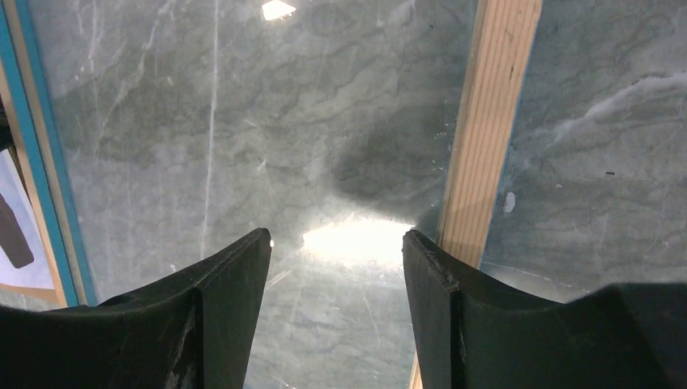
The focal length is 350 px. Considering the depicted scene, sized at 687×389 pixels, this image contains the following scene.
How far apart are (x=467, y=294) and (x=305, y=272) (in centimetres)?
13.1

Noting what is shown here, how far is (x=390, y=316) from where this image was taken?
179 mm

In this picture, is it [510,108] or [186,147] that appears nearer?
[510,108]

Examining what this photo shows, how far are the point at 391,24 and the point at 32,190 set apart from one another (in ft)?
1.014

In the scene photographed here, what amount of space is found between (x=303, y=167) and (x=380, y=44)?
0.223 feet

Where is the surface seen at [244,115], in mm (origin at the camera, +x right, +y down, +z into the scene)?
(-55, -40, 183)

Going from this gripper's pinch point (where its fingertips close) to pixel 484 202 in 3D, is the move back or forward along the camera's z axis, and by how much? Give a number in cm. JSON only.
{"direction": "back", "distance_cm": 2.3}

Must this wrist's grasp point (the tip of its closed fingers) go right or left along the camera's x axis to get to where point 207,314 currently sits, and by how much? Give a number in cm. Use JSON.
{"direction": "left", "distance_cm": 2.8}

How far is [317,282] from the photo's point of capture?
0.194m

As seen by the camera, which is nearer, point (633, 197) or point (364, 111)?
point (633, 197)

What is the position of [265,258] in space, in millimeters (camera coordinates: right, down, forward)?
(-34, 26, 142)

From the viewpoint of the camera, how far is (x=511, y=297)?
0.246 feet

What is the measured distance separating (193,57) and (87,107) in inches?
4.50

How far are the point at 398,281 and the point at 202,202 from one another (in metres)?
0.129

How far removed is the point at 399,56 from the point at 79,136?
249 millimetres

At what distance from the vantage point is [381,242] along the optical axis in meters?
0.168

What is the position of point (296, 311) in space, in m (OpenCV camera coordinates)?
(-0.031, 0.070, 0.208)

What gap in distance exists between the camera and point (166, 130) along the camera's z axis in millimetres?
213

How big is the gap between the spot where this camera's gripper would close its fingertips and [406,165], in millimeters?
43

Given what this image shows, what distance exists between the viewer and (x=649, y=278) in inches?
4.85

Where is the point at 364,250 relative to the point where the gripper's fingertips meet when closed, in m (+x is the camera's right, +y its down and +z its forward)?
(0.013, 0.010, 0.025)

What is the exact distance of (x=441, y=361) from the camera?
8.8 cm

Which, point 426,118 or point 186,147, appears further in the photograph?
point 186,147

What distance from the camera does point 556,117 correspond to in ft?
0.400

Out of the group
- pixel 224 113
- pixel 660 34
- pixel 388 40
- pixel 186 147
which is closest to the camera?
pixel 660 34

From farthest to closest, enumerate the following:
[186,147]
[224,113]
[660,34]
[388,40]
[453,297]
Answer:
[186,147] → [224,113] → [388,40] → [660,34] → [453,297]

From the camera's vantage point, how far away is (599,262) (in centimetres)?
12.9
